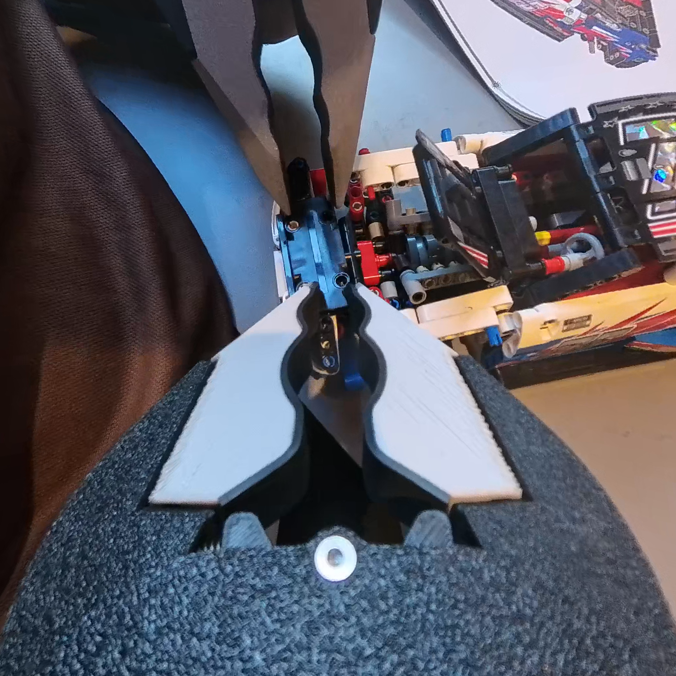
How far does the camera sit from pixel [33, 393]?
Approximately 4.7 in.
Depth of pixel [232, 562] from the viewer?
Approximately 2.1 in.
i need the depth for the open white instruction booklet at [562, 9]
Approximately 9.7 in.
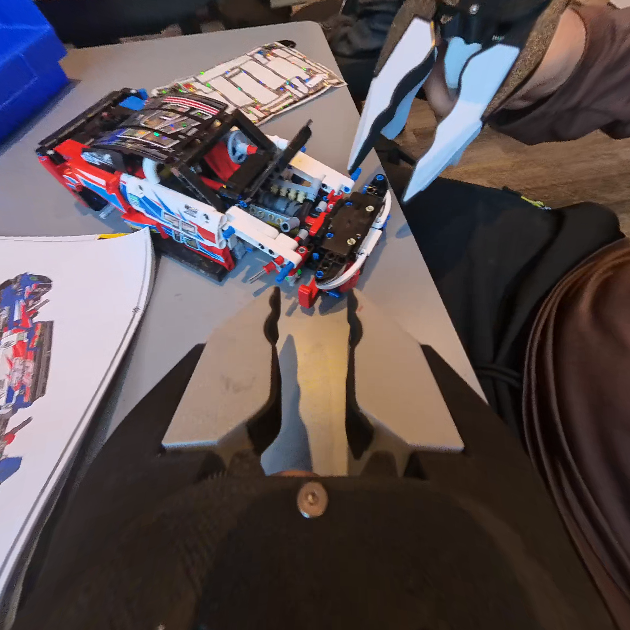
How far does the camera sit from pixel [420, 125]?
Approximately 54.8 in.
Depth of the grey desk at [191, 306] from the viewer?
Approximately 8.0 in.
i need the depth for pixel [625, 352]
Approximately 7.4 in.
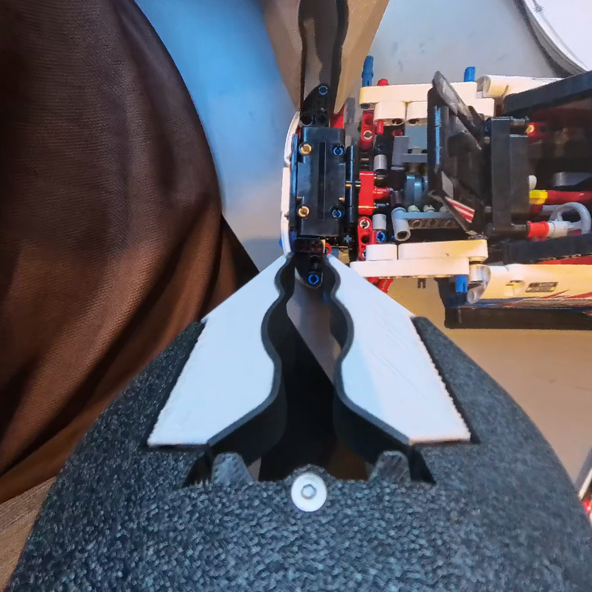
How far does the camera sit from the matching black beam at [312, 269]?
Approximately 5.9 in.
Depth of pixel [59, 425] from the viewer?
Approximately 6.4 in.
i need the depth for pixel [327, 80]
Approximately 7.7 in.
